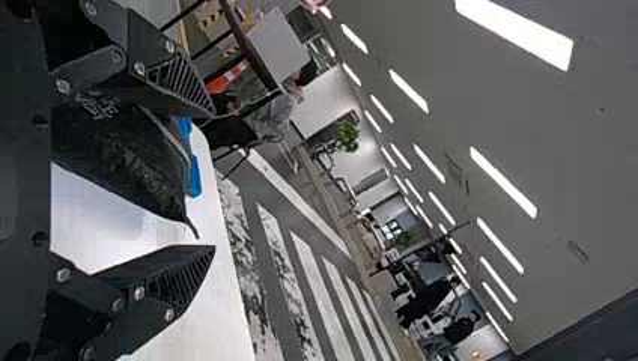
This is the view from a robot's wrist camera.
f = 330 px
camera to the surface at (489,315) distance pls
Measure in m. Seen from the camera, the surface at (489,315) lies at a depth of 8.71 m.
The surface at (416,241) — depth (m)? The estimated depth of the surface at (416,241) from the camera is 8.02 m.
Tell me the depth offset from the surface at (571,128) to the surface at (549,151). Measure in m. From the camera, the surface at (549,151) is more distant than the surface at (571,128) by 0.42 m.
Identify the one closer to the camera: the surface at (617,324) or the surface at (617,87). Of the surface at (617,324) and the surface at (617,87), the camera is closer to the surface at (617,324).
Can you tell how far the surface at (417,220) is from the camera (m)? The z-distance from the camera to the surface at (417,220) is 8.02 m.
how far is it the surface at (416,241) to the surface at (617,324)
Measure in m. Going straight from the surface at (416,241) to the surface at (617,324) covers 6.94 m.
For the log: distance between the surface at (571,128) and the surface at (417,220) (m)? The actual distance between the surface at (571,128) and the surface at (417,220) is close to 5.54 m.
